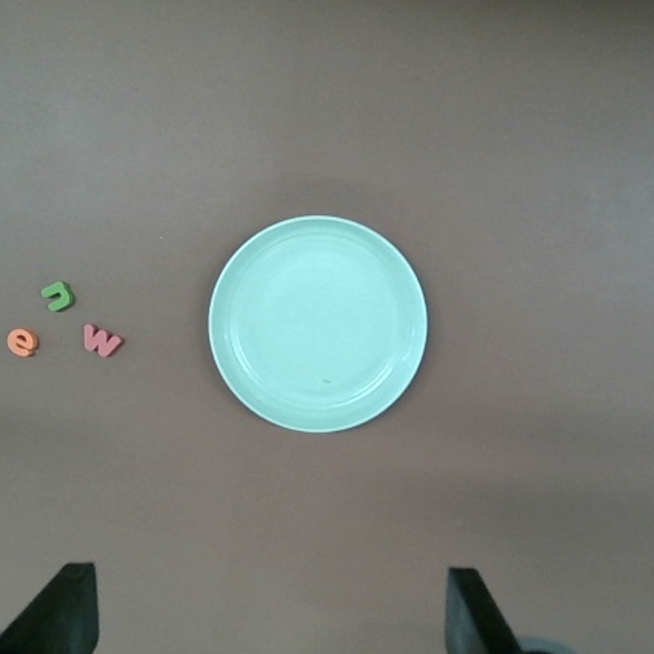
Can the hand, opened 10 cm, get around the blue plate? Reply YES or NO.
NO
Estimate depth: the blue plate.
56.0 cm, roughly.
